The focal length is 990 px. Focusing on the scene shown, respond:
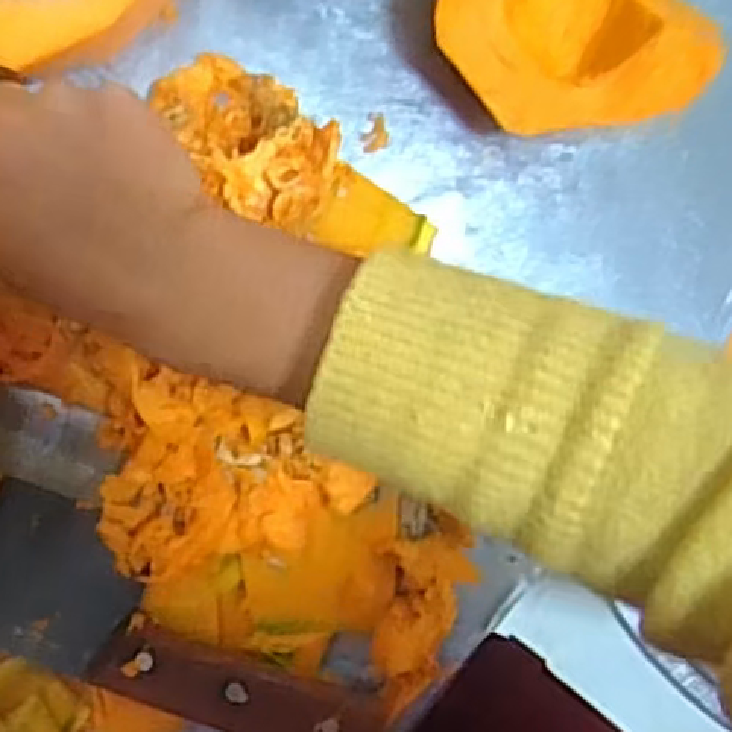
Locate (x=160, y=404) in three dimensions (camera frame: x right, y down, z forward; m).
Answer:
(-0.082, 0.015, 0.386)

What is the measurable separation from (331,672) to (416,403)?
21.8 cm

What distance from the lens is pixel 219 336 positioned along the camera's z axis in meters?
0.298

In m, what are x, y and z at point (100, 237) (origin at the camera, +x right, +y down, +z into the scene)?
(-0.083, -0.040, 0.303)

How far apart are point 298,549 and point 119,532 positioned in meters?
0.074

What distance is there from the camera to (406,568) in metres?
0.433

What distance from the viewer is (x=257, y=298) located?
29.5cm

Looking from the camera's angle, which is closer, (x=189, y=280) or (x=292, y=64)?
(x=189, y=280)

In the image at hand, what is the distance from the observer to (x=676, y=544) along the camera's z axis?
0.808 ft

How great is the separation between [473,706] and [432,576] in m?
0.222

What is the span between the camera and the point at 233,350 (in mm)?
297

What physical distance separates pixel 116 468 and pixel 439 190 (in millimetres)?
190

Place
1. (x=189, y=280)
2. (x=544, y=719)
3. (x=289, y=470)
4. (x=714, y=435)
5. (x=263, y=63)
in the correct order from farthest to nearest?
(x=544, y=719) → (x=263, y=63) → (x=289, y=470) → (x=189, y=280) → (x=714, y=435)

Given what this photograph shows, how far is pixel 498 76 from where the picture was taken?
0.416 m

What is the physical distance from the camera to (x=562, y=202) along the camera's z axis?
0.469 m

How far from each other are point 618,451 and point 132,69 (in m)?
0.286

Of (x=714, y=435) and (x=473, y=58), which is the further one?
(x=473, y=58)

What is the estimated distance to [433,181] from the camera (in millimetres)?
456

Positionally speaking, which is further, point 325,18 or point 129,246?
point 325,18

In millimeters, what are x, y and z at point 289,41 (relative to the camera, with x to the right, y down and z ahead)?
(-36, -149, 448)

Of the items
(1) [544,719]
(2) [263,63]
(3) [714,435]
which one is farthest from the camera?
(1) [544,719]

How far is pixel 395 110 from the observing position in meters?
0.453

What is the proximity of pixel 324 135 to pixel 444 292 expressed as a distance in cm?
15.4
